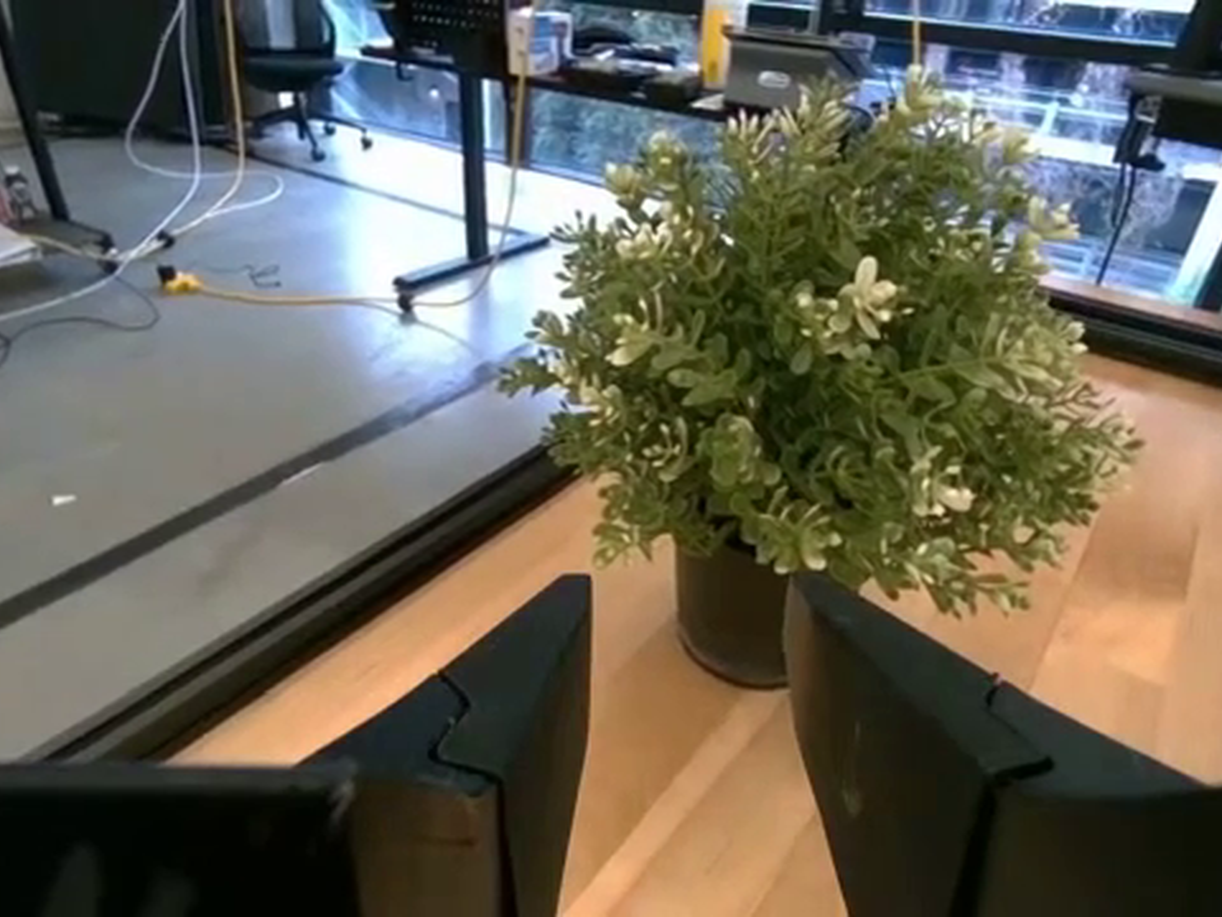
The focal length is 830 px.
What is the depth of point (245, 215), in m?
3.303
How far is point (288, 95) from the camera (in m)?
3.930
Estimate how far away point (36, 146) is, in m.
2.797
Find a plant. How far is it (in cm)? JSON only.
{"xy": [810, 360], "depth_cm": 22.6}
